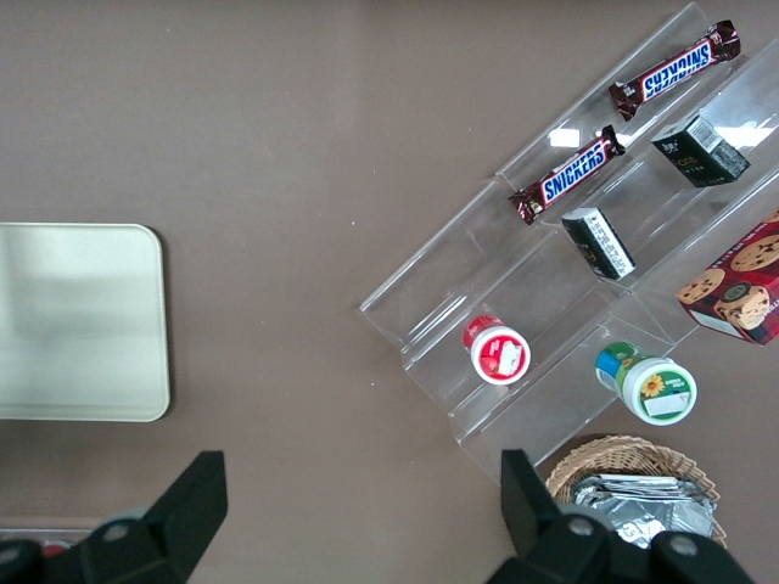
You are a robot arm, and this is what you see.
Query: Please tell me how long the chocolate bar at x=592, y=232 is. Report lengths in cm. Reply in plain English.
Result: It's 7.7 centimeters long.
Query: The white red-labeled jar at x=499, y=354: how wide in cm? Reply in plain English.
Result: Roughly 4.5 centimeters.
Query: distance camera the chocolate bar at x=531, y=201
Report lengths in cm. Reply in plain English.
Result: About 50.9 centimeters.
